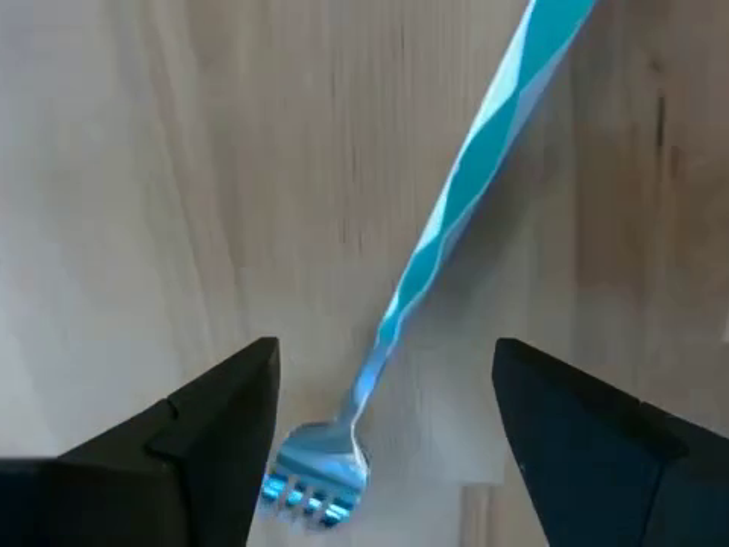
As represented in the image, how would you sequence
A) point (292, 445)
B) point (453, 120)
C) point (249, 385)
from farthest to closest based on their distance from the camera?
point (292, 445)
point (453, 120)
point (249, 385)

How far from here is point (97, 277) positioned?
12.2 centimetres

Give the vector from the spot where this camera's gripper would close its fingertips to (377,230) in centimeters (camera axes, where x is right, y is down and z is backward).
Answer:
(-0.5, -3.0, -0.1)

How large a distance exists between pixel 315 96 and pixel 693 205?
81mm

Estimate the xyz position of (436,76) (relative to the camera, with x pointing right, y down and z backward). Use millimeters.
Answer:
(14, -39, -97)

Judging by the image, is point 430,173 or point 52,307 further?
point 52,307

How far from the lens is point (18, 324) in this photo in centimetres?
13.1

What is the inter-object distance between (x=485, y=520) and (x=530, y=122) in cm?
11.2

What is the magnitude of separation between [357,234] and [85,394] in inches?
3.69

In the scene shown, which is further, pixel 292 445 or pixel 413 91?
pixel 292 445

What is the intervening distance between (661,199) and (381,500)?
0.11m

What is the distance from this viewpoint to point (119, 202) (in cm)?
11.4

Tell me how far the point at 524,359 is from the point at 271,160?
0.07 metres

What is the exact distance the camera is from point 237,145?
106 mm

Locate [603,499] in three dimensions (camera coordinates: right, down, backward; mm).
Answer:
(34, 32, -70)

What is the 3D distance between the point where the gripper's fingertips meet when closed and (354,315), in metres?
0.02

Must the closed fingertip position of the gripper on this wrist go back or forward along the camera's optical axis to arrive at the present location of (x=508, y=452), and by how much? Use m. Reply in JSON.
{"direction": "forward", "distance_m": 0.023}

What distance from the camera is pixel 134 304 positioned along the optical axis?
0.12m

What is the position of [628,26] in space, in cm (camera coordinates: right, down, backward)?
(4.8, -4.5, -9.0)

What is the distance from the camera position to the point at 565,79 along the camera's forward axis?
0.311 feet

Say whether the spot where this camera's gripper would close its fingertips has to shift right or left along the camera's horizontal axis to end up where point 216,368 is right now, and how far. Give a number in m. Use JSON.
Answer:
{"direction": "left", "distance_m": 0.033}

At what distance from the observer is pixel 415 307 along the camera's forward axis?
115 millimetres

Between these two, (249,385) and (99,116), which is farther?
(99,116)

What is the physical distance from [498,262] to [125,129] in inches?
3.45

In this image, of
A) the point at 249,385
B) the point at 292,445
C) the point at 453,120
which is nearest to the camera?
the point at 249,385

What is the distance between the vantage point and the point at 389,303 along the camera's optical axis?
4.64 inches

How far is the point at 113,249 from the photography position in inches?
4.67
